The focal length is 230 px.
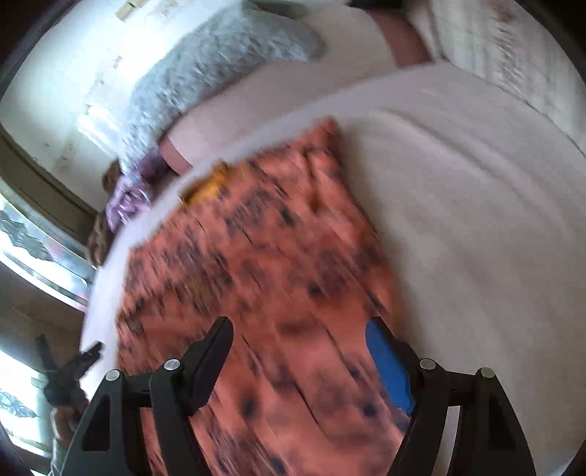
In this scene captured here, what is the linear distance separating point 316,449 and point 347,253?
16.0 cm

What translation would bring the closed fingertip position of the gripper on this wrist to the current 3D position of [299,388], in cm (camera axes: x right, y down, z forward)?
(0.0, 6.2, 1.9)

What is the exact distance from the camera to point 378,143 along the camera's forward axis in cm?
24.5

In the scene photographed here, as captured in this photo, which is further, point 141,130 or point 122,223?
point 122,223

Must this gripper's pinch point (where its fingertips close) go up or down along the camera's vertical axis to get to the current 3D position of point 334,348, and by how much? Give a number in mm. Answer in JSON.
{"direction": "down", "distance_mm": 30}

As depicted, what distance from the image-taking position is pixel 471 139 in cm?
17.9

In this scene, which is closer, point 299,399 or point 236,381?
point 299,399

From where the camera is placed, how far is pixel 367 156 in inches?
9.56

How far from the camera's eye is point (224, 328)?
3.90 inches

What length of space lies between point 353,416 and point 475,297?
11.7cm

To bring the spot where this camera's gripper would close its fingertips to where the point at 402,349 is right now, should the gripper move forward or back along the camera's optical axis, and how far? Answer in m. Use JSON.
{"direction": "back", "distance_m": 0.048}

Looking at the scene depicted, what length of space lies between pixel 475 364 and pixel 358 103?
420 mm

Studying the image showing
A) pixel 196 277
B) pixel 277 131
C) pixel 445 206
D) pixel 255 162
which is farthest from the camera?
pixel 277 131

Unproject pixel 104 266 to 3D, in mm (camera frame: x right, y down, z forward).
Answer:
(-747, 40, 636)

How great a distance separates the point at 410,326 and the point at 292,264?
0.387 ft

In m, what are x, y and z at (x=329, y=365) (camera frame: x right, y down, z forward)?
(0.023, 0.079, 0.147)

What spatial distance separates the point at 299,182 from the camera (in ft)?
0.828

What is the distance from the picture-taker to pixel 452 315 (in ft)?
0.405

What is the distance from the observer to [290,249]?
220 millimetres

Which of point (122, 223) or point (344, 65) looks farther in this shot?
point (122, 223)

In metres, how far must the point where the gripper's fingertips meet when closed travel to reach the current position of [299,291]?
0.065

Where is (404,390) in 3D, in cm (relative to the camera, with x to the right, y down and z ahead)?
(3.8, 4.8, 6.4)

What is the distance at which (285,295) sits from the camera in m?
0.199

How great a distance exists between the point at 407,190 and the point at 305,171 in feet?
0.396

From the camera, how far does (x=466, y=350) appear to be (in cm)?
10.7

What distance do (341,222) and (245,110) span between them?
1.512 feet

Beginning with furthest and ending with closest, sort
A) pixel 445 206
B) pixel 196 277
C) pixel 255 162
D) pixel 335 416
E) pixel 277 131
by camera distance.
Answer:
pixel 277 131 → pixel 255 162 → pixel 196 277 → pixel 445 206 → pixel 335 416
